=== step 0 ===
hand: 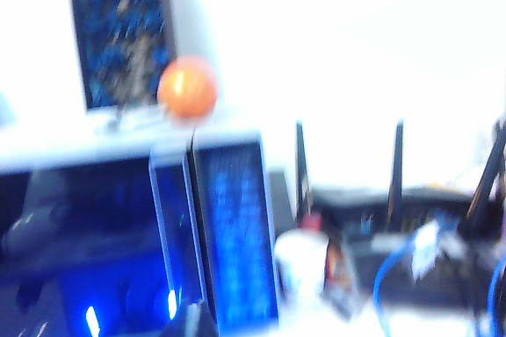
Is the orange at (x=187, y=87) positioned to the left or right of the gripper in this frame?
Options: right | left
left
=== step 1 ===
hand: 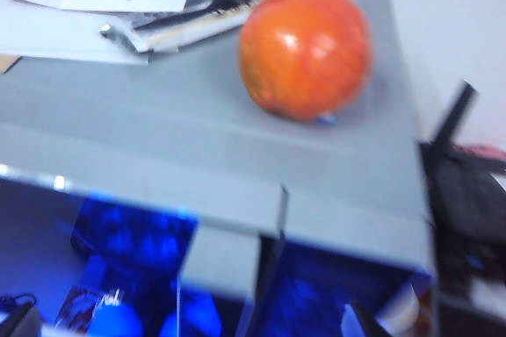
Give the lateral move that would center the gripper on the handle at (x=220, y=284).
right by 0.3 centimeters
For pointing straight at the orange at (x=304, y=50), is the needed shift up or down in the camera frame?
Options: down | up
up
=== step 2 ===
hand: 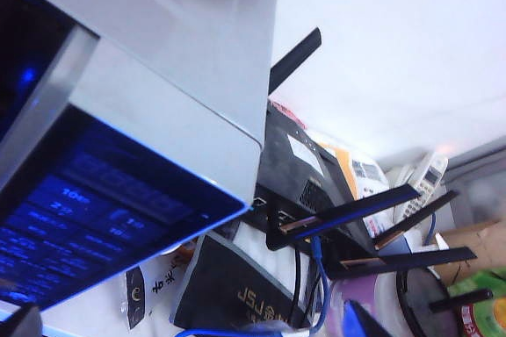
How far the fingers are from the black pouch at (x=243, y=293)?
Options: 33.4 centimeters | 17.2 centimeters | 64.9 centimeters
33.4 centimeters
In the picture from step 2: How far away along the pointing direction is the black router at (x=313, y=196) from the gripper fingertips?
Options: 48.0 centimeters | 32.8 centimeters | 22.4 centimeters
32.8 centimeters
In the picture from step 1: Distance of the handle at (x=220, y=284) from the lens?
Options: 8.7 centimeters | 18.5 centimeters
18.5 centimeters
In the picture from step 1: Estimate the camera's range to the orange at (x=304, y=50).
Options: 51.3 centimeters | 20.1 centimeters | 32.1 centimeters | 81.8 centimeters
20.1 centimeters
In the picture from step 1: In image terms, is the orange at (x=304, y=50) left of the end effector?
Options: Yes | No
No
